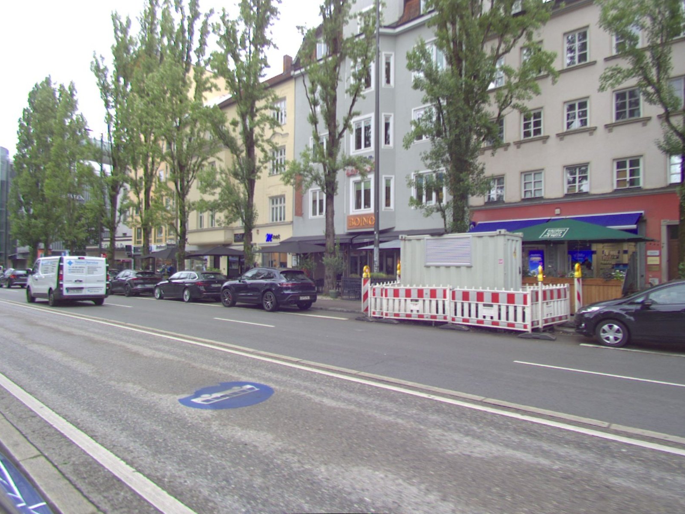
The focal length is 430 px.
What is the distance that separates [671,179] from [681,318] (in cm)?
1243

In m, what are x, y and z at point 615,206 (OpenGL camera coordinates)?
(11.88, 2.13, -18.64)

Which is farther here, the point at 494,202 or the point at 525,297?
the point at 494,202

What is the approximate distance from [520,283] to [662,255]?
10.3 meters

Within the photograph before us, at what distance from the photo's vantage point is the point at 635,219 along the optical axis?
56.0ft

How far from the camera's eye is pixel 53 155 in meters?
45.4

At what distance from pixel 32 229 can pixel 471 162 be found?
55.0 meters

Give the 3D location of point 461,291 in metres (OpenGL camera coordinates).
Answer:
(3.13, -0.90, -11.22)

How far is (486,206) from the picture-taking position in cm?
2220

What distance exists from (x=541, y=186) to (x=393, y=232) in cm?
865

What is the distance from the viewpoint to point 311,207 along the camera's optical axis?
31045mm

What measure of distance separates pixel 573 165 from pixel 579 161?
30 cm

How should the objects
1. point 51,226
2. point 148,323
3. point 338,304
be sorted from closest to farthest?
point 148,323
point 338,304
point 51,226

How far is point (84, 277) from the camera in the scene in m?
16.0

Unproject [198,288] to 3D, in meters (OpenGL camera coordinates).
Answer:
(-6.49, -1.38, -19.20)

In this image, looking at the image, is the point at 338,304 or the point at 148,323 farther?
the point at 338,304

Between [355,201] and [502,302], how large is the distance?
1790cm

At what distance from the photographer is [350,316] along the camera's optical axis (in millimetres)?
14847

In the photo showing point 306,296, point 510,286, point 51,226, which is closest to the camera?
point 510,286

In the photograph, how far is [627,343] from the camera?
871cm

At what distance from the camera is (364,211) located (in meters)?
26.7

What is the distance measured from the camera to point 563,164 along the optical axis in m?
20.0

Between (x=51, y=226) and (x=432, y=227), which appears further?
(x=51, y=226)
